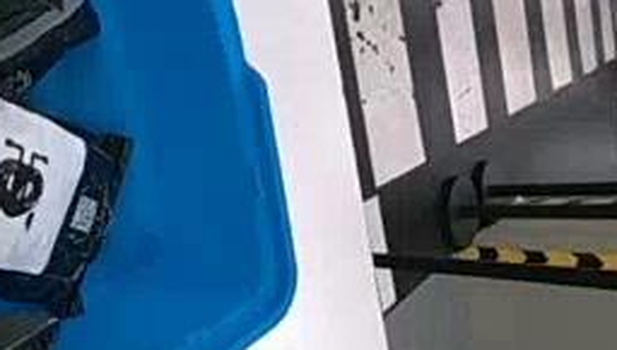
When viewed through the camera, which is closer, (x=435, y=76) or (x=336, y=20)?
(x=336, y=20)

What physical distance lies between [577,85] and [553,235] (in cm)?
237.3

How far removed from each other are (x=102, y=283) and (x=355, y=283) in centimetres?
22.6

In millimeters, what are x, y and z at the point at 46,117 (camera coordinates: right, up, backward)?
(-98, 22, -185)

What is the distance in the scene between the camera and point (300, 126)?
0.38 m

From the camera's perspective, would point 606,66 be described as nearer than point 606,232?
No

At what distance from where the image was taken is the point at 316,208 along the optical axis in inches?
15.55

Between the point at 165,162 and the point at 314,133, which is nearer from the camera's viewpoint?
the point at 165,162

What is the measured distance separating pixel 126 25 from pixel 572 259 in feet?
7.47

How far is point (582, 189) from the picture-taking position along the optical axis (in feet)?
7.67

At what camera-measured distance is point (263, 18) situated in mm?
357

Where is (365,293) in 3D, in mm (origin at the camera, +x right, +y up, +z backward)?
(45, -98, -442)

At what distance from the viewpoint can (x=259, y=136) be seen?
0.815ft

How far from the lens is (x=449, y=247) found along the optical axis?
240.0 centimetres

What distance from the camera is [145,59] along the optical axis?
259 millimetres

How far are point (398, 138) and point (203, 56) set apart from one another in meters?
1.88

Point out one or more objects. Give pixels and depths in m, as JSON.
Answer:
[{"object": "white-labelled packet", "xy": [13, 189], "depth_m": 0.167}]

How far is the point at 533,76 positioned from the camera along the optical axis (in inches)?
136.21
